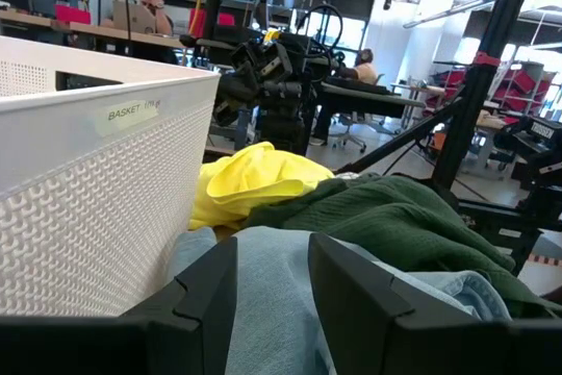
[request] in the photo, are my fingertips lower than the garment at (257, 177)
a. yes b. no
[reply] a. yes
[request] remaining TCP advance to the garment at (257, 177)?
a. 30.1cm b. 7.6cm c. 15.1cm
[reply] a. 30.1cm
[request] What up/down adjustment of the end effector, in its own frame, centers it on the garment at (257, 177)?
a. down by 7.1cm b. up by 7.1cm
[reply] a. down by 7.1cm
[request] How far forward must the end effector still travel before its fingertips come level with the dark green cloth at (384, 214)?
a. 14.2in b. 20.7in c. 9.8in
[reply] c. 9.8in
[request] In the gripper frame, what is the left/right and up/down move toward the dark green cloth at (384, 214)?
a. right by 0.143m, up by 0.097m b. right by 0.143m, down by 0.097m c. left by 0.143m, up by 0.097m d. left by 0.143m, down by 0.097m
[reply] b. right by 0.143m, down by 0.097m
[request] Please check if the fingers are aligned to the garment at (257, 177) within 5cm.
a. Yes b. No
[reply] b. No
